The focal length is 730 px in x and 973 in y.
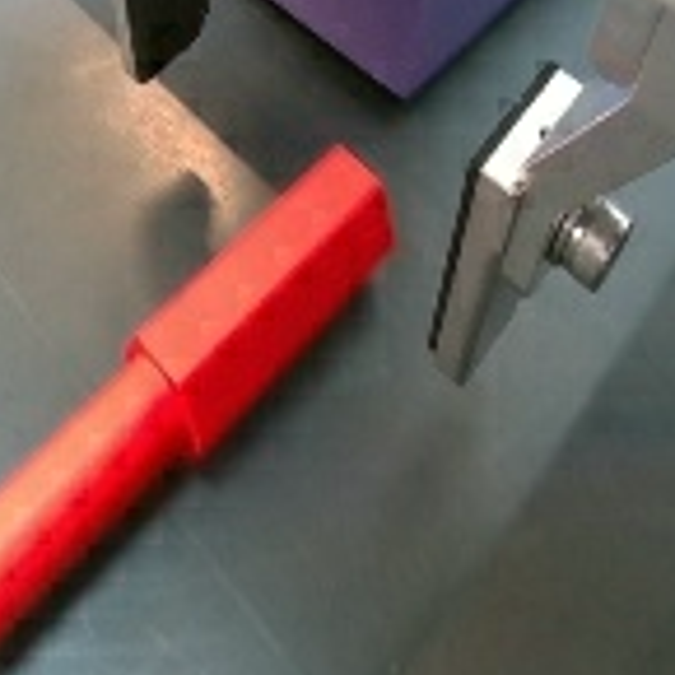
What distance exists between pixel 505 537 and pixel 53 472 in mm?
75

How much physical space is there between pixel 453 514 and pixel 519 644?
3.4 cm

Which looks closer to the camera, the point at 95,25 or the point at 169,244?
the point at 169,244

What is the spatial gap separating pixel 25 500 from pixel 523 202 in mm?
85

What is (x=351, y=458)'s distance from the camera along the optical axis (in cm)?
14.2

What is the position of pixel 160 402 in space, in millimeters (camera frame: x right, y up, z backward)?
(-31, -8, -124)

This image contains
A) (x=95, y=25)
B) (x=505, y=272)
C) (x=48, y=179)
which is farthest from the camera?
(x=95, y=25)

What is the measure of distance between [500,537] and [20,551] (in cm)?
8.5

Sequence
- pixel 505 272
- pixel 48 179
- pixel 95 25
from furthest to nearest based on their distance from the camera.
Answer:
pixel 95 25 → pixel 48 179 → pixel 505 272

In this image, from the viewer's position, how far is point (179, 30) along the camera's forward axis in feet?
0.562

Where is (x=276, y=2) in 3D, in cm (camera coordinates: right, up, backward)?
(-1.7, 7.0, -19.9)

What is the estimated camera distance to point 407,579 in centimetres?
13.2

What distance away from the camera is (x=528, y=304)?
165 mm

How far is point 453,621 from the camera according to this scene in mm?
117

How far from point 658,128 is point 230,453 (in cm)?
8.5

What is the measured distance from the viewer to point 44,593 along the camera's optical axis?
12.0cm

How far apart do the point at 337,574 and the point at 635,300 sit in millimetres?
85

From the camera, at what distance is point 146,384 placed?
0.407ft

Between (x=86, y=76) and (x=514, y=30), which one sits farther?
(x=514, y=30)

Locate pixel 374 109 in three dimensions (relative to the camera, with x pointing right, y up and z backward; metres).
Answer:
(0.009, 0.045, -0.190)

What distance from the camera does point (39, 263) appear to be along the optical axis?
0.155 m

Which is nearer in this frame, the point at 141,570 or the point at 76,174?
the point at 141,570

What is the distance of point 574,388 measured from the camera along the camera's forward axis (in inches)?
6.15
